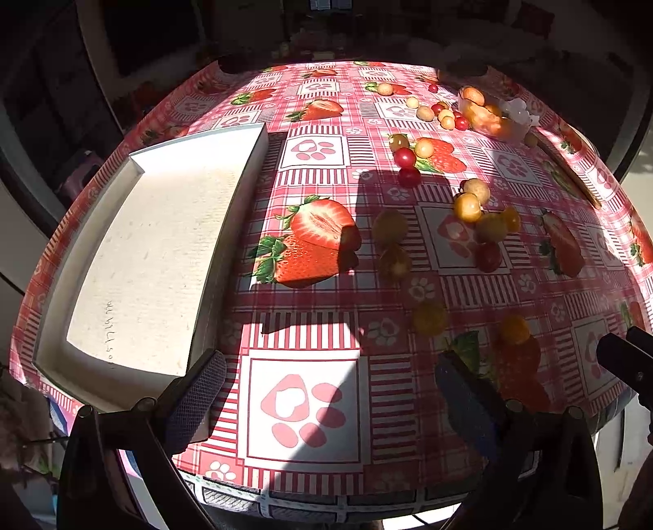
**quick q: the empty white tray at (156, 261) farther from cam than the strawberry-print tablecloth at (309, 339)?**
Yes

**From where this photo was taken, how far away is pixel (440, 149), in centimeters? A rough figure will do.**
Roughly 24 cm

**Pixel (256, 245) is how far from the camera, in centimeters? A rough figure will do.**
Roughly 18 cm

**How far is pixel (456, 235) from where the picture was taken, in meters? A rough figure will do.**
Roughly 0.18 m

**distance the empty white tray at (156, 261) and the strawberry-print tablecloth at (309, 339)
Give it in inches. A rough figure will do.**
Roughly 6 in

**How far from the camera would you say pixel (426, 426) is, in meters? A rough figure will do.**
Roughly 0.12 m

